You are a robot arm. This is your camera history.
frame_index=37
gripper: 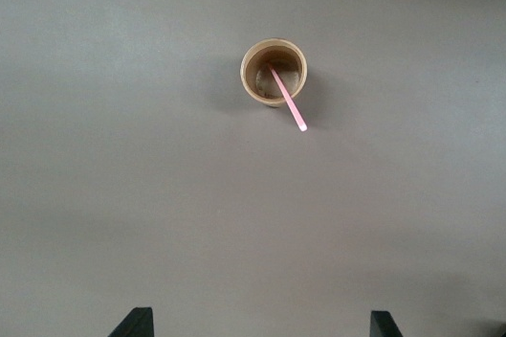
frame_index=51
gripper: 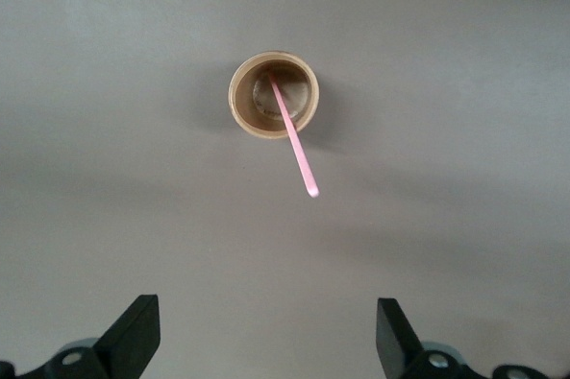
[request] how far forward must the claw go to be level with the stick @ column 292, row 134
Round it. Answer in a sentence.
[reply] Looking down the gripper's axis, the fingertips are behind the stick @ column 292, row 134 by 18 cm.
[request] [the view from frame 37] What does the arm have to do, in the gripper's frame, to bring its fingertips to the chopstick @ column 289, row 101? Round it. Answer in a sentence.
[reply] To land the fingertips on the chopstick @ column 289, row 101, translate the gripper 1 cm right, 13 cm up and 32 cm forward.
